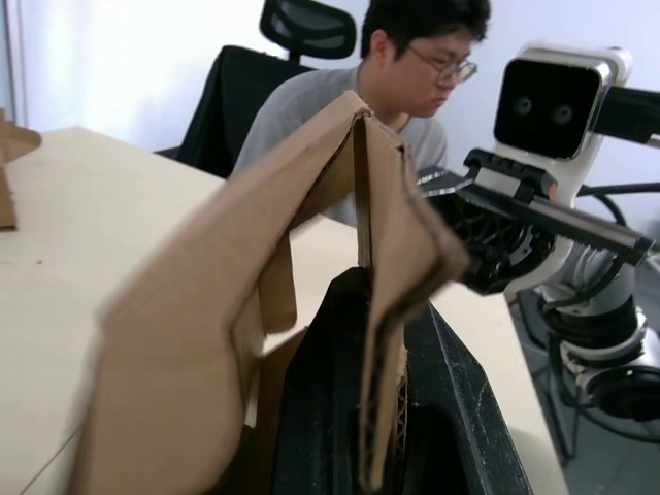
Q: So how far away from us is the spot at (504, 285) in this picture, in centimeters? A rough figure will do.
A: The distance between the lens and the spot at (504, 285) is 19 centimetres.
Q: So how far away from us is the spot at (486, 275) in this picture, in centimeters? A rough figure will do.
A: The distance between the lens and the spot at (486, 275) is 18 centimetres.
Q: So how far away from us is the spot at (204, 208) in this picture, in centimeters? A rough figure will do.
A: The distance between the lens and the spot at (204, 208) is 8 centimetres.
